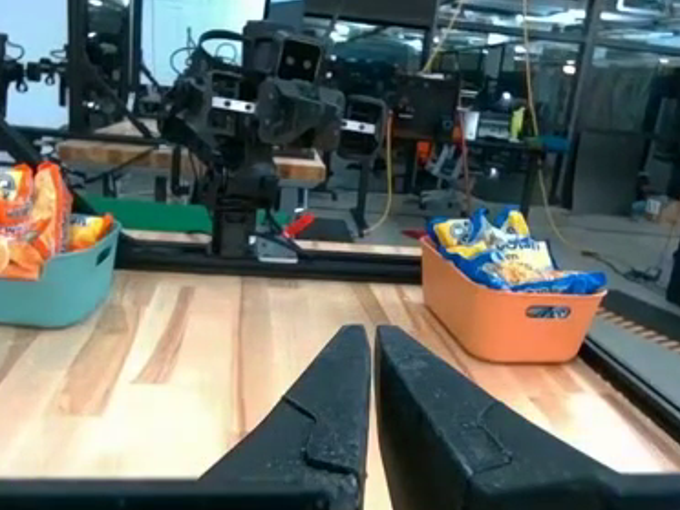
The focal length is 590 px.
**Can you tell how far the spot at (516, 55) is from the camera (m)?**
It's roughly 5.073 m from the lens.

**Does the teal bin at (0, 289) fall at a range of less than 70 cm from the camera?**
Yes.

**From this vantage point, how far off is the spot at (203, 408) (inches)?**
17.7 in from the camera.

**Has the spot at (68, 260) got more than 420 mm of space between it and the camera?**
Yes.

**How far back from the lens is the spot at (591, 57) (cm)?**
I'd say 517.9 cm.

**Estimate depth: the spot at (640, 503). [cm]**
That's 3.6 cm.

